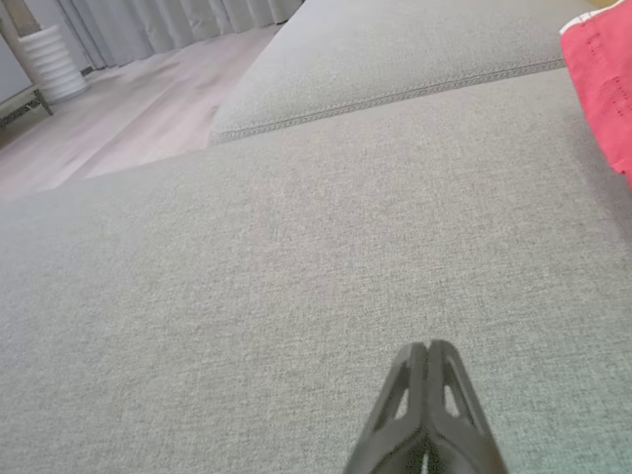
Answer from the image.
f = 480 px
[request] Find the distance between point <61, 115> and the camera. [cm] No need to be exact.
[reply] Close to 299 centimeters.
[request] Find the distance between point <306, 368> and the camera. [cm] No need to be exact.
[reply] Close to 18 centimeters.
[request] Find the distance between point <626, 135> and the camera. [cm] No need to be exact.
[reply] Close to 19 centimeters.
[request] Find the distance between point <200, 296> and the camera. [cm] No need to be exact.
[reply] Close to 24 centimeters.
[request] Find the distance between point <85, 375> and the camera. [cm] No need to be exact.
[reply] Close to 22 centimeters.
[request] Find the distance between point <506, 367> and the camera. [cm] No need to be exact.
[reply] Close to 15 centimeters.
